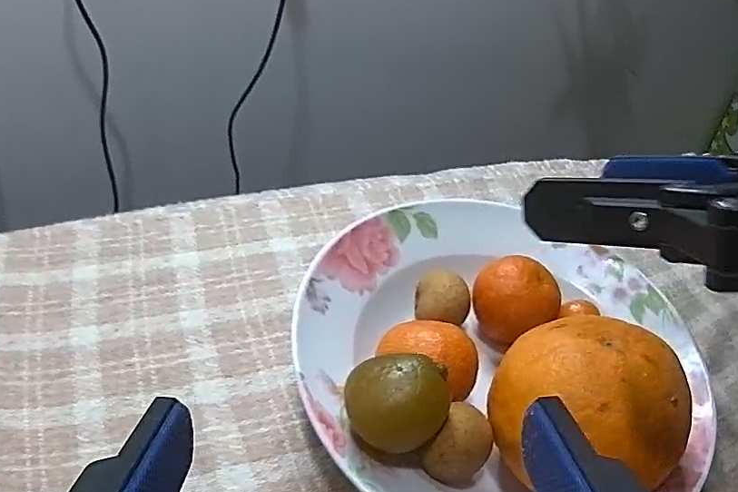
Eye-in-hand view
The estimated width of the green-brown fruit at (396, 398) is 1.3 inches.
